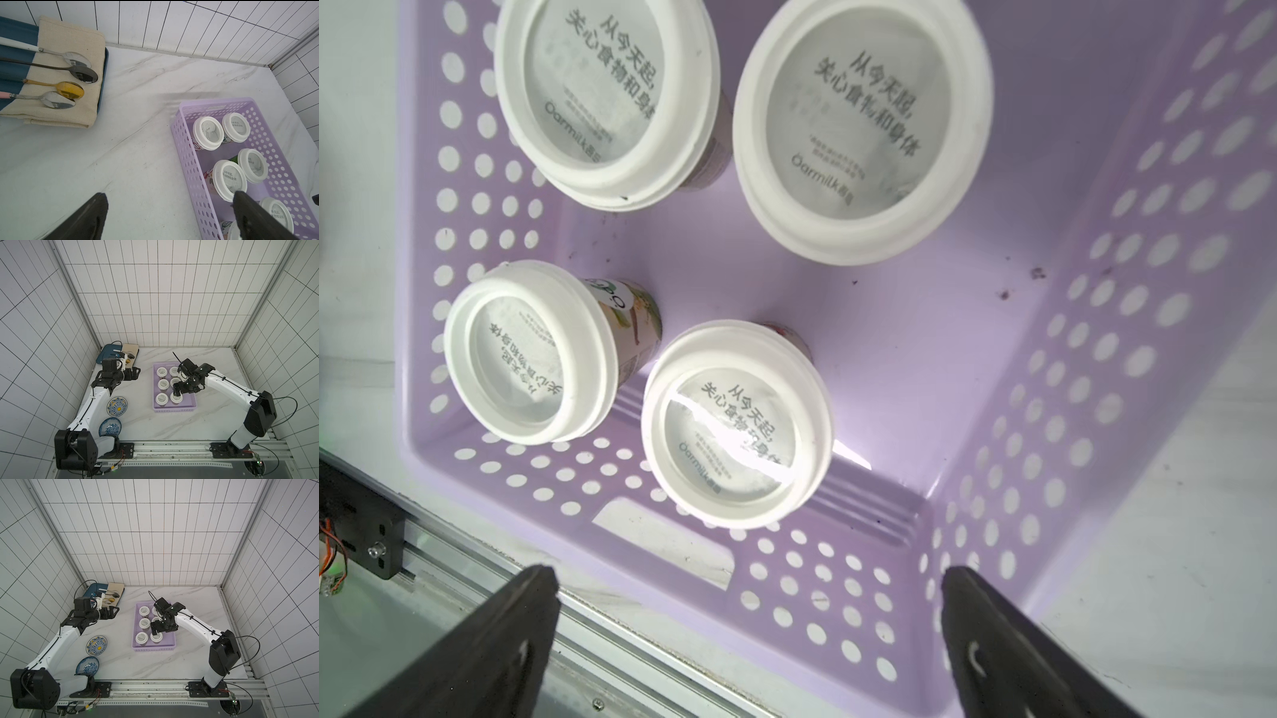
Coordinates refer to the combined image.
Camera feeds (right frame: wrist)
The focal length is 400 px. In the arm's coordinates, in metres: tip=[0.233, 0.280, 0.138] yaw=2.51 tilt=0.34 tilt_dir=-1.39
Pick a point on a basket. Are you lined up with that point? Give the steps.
Basket: pixel (1092, 309)
Where the gripper would land: (783, 482)
Offset right in the image: about 0.101 m
Offset up in the image: about 0.055 m
Image right, in the arm's axes = (cos(yaw), sin(yaw)) = (cos(2.51), sin(2.51)) = (-0.807, 0.590)
Image up, in the arm's axes = (-sin(yaw), cos(yaw)) = (-0.590, -0.807)
Move = offset right * image right + offset up * image up = 0.101 * (-0.807, 0.590) + 0.055 * (-0.590, -0.807) = (-0.114, 0.015) m
Goal = tip + move = (0.233, 0.280) + (-0.114, 0.015) = (0.119, 0.295) m
Distance to move = sqrt((-0.114)^2 + 0.015^2) = 0.115 m
Lined up (within 0.02 m)? 0.115 >= 0.02, so no
